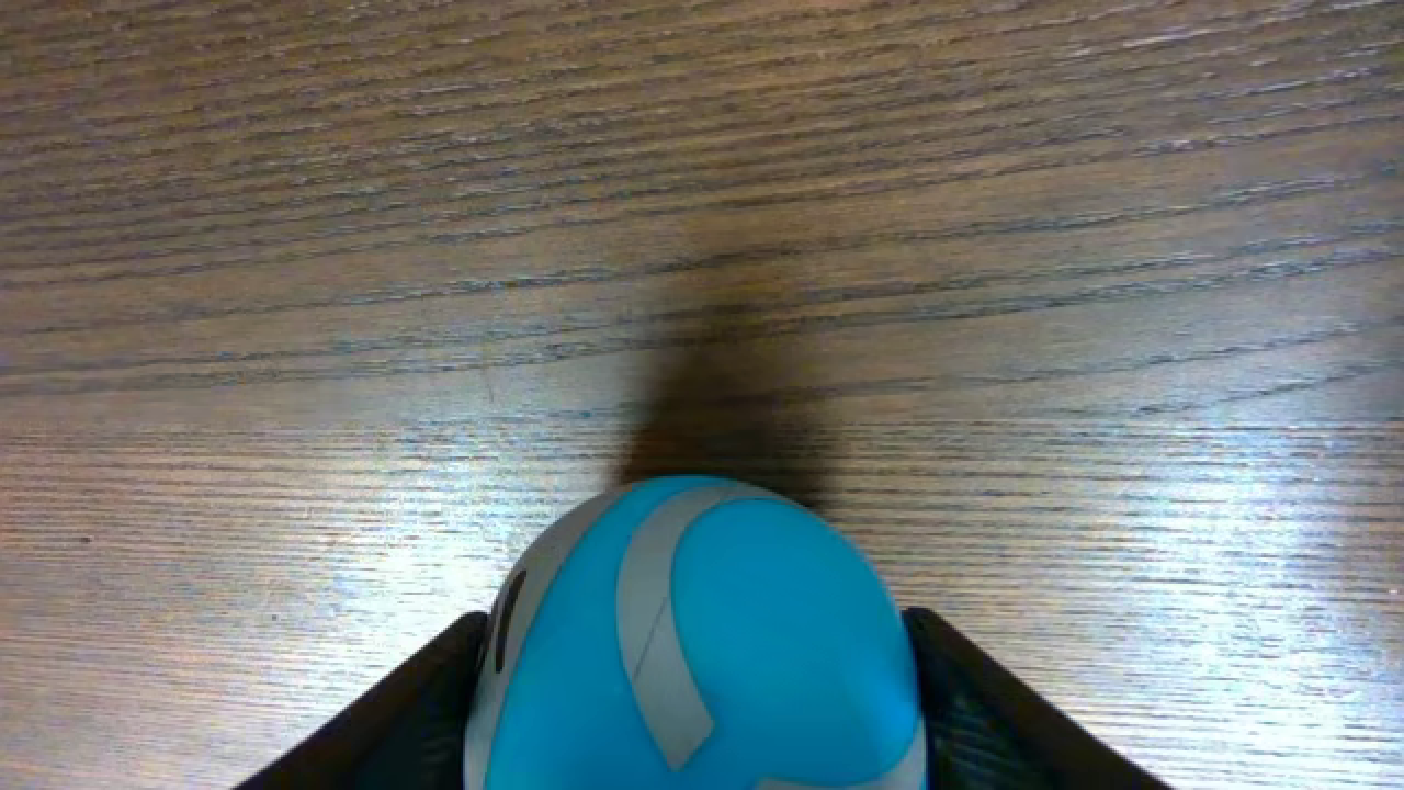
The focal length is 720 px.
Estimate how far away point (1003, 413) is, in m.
0.100
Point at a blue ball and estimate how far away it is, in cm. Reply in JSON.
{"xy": [698, 668], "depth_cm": 7.1}
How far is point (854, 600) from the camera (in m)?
0.080
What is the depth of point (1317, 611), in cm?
10.4
